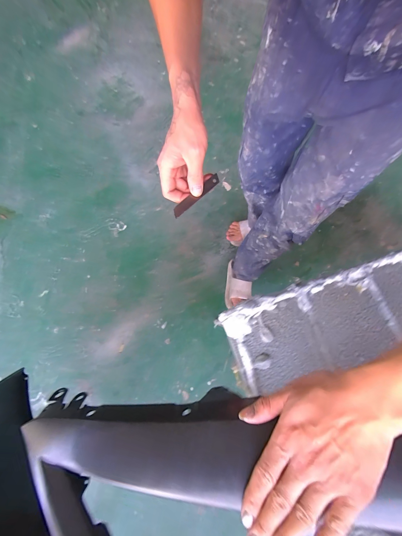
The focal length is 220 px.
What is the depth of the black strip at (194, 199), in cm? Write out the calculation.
Opposite edges: (217, 174), (175, 216)
True size ≈ 9.5 cm
Size in pixels = √((217 - 175)² + (216 - 174)²) = 59 px
Depth = focal length × true size / size in pixels = 220 × 9.5 / 59 = 35.4 cm
